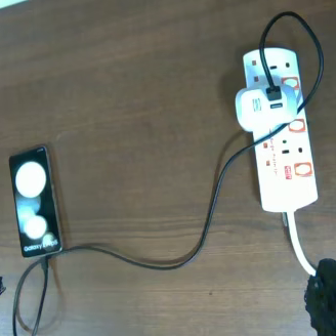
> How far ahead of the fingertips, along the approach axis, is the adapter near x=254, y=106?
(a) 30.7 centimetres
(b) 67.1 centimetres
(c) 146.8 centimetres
a
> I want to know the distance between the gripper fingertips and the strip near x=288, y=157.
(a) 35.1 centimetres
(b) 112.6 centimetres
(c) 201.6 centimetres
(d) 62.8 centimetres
a
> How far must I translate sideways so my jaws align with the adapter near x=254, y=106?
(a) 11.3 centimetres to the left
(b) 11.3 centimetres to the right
b
